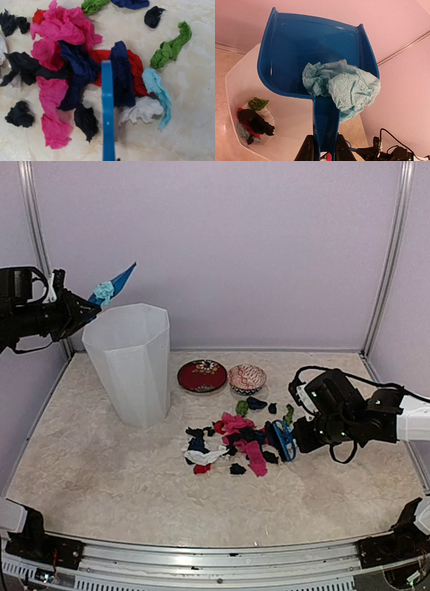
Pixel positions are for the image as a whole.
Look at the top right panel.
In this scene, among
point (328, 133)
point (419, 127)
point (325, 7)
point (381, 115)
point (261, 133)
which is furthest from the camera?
point (381, 115)

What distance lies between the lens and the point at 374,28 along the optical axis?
53.7 centimetres

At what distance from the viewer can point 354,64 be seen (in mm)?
133

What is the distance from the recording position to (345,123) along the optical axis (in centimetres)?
71.3

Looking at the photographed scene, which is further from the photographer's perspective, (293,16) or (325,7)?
(325,7)

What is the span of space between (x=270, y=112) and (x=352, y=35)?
0.40 m

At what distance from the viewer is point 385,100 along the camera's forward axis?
0.82 meters

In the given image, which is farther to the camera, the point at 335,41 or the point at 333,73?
the point at 335,41

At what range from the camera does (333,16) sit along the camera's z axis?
0.43 metres

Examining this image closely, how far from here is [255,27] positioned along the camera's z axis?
375 mm

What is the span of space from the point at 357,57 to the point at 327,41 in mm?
40

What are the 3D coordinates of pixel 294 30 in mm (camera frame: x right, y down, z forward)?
(-32, -58, 127)

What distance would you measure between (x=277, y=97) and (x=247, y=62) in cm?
20.1

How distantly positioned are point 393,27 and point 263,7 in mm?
643

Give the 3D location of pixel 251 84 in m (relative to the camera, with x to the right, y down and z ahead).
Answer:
(-0.183, 0.009, 0.271)

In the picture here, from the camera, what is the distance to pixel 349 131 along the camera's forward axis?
2.320 feet

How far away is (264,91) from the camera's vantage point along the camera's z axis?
34.2 cm
